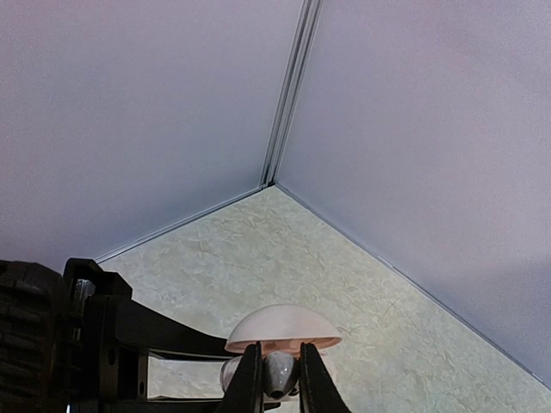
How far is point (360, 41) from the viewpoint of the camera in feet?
1.709

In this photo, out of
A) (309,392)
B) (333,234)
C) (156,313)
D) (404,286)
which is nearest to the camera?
(309,392)

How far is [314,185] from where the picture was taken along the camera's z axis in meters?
0.732

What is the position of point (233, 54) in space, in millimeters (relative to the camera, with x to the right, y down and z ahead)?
(-83, -290, 512)

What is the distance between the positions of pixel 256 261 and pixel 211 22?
0.453 meters

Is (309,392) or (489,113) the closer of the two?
(309,392)

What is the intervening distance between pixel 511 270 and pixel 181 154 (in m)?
0.707

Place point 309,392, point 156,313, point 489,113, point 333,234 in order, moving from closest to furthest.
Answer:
1. point 309,392
2. point 156,313
3. point 489,113
4. point 333,234

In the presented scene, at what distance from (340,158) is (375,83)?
7.57 inches

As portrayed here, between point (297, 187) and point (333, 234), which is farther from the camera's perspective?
point (297, 187)

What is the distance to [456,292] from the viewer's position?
0.547 metres

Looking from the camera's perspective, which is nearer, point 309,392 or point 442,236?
point 309,392

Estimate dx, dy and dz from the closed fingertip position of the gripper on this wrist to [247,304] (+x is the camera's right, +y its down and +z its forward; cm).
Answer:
(-5.2, 11.9, 39.6)

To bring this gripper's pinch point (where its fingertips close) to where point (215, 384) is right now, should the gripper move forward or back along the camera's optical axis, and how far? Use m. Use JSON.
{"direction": "forward", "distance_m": 0.272}

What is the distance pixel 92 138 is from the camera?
39.0 cm

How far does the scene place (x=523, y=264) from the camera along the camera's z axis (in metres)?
0.428

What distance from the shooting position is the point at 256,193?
75.3 cm

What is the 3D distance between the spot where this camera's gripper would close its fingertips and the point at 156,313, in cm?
5.6

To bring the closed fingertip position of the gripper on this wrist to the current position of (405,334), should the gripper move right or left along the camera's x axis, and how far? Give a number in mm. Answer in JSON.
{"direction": "right", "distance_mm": 247}

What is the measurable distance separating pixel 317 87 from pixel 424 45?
263 mm

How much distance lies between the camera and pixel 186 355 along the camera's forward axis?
0.375ft

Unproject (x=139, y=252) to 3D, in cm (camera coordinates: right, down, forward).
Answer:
(-26.3, 9.1, 51.9)

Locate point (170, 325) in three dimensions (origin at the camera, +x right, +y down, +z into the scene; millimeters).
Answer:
(-45, 51, 112)

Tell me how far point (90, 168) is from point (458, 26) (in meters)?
0.675

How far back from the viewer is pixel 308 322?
10.3 centimetres

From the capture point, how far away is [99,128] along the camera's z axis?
1.283ft

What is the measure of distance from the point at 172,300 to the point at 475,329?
65.2 centimetres
